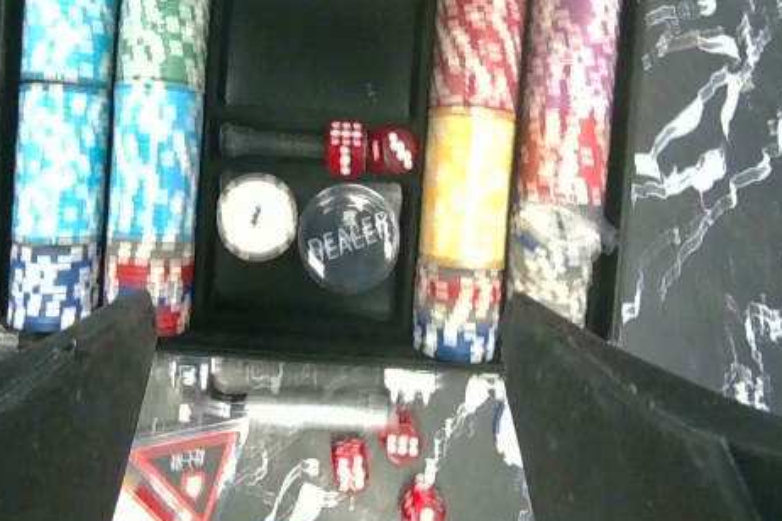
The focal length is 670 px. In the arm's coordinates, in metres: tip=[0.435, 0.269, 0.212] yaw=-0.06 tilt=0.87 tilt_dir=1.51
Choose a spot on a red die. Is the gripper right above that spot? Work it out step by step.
Red die: pixel (351, 455)
Spot straight below the gripper: (323, 262)
Offset right in the picture: about 0.014 m
Offset up in the picture: about -0.096 m
Picture right, in the arm's axes = (cos(yaw), sin(yaw)) = (cos(-0.06), sin(-0.06)) = (0.998, -0.060)
Picture up, in the arm's axes = (-sin(yaw), cos(yaw)) = (0.060, 0.998)
Move = offset right * picture right + offset up * picture up = 0.014 * (0.998, -0.060) + (-0.096) * (0.060, 0.998) = (0.008, -0.097) m
Target = tip + move = (0.435, 0.269) + (0.008, -0.097) = (0.443, 0.172) m
Distance to move = sqrt(0.008^2 + (-0.097)^2) = 0.097 m
Lined up (within 0.02 m)? 0.097 >= 0.02, so no
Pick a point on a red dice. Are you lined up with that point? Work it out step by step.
Red dice: pixel (347, 137)
Spot straight below the gripper: (323, 262)
Offset right in the picture: about 0.010 m
Offset up in the picture: about 0.059 m
Picture right, in the arm's axes = (cos(yaw), sin(yaw)) = (cos(-0.06), sin(-0.06)) = (0.998, -0.060)
Picture up, in the arm's axes = (-sin(yaw), cos(yaw)) = (0.060, 0.998)
Move = offset right * picture right + offset up * picture up = 0.010 * (0.998, -0.060) + 0.059 * (0.060, 0.998) = (0.014, 0.058) m
Target = tip + move = (0.435, 0.269) + (0.014, 0.058) = (0.449, 0.327) m
Distance to move = sqrt(0.014^2 + 0.058^2) = 0.060 m
Lined up (within 0.02 m)? 0.060 >= 0.02, so no
